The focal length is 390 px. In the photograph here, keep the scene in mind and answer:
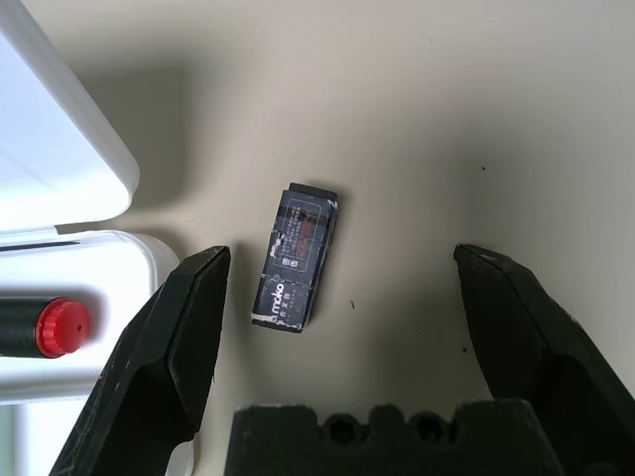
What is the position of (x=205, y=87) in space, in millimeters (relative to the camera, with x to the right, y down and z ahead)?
(-36, -51, 134)

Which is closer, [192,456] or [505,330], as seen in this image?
[505,330]

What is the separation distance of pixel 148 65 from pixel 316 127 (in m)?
0.066

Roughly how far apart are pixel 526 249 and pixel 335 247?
2.25 inches

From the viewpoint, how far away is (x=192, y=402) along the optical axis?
0.277 feet

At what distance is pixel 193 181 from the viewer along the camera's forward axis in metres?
0.130

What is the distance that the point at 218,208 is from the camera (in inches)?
5.02

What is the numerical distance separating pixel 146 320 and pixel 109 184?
0.044 metres

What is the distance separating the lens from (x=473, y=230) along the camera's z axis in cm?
11.9

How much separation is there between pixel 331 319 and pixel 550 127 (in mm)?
89

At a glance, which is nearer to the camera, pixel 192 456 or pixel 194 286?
pixel 194 286

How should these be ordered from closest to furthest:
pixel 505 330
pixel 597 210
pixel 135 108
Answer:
pixel 505 330, pixel 597 210, pixel 135 108

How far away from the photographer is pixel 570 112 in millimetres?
118

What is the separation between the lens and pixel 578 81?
0.118 m

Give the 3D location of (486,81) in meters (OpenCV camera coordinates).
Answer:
(0.055, -0.049, 0.122)

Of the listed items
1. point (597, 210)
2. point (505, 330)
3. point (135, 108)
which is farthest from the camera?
point (135, 108)

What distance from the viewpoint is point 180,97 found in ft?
0.446

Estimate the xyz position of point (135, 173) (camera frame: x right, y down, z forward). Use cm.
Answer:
(-4.9, -1.8, 10.8)

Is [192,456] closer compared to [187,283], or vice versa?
[187,283]

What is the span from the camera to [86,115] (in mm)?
91

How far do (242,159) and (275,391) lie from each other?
0.243ft

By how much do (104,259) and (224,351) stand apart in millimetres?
48

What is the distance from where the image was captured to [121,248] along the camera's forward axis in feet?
0.405
